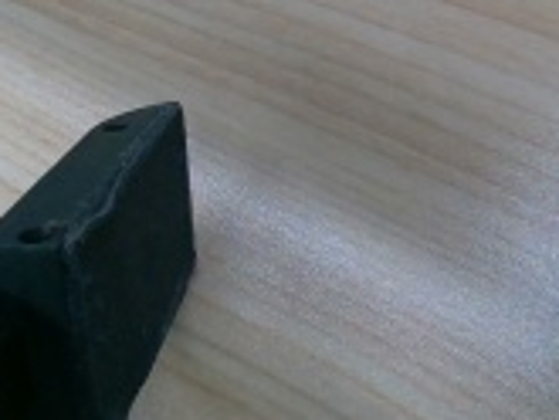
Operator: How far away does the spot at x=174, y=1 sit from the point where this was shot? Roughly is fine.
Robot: It's 0.13 m away.
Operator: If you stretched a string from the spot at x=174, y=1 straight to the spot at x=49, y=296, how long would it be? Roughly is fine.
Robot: They're about 0.07 m apart.
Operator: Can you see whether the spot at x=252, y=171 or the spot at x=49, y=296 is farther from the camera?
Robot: The spot at x=252, y=171 is the more distant one.
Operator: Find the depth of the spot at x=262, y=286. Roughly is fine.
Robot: 0.10 m, roughly.
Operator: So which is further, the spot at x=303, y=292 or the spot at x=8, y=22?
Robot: Looks like the spot at x=8, y=22.
